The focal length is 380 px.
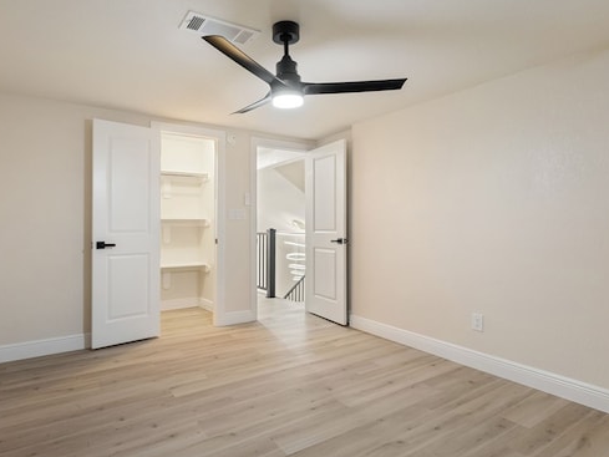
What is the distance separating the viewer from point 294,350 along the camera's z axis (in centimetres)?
338

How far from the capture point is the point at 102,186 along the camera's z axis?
3308mm

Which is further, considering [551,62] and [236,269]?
[236,269]

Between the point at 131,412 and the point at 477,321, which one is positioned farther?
the point at 477,321

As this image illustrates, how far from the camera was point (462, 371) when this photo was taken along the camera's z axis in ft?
9.79

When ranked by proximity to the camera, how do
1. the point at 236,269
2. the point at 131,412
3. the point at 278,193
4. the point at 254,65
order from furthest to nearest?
the point at 278,193 → the point at 236,269 → the point at 131,412 → the point at 254,65

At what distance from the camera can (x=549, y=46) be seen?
2.34 m

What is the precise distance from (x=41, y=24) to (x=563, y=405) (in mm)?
3787

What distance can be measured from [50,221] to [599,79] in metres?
4.19

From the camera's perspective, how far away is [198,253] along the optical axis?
515 cm

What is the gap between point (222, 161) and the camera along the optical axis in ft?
13.5

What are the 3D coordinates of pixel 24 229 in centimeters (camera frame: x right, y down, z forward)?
(-237, 1, 306)

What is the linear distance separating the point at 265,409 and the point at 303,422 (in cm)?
27

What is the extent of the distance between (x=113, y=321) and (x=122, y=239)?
29.8 inches

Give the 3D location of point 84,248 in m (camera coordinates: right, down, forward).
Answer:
(-2.02, 0.18, 3.35)

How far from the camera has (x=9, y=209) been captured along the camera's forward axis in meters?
2.99

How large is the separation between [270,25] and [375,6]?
56cm

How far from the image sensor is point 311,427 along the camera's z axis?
2128 millimetres

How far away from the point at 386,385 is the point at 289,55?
2.30 meters

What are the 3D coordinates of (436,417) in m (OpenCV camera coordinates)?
(0.76, 1.09, 2.27)

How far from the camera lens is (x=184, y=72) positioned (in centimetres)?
261

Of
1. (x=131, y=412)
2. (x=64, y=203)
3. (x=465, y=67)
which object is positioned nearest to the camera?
(x=131, y=412)
